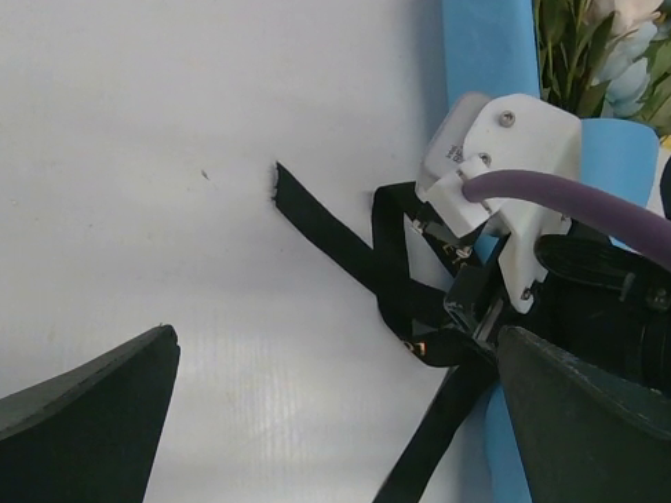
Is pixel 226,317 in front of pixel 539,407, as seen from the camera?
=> no
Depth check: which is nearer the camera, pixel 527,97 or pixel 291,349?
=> pixel 527,97
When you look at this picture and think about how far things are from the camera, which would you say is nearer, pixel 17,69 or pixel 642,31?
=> pixel 17,69
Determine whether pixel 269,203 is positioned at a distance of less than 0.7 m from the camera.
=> yes
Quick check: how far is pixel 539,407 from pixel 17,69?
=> 0.325 m
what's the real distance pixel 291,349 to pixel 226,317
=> 0.043 m
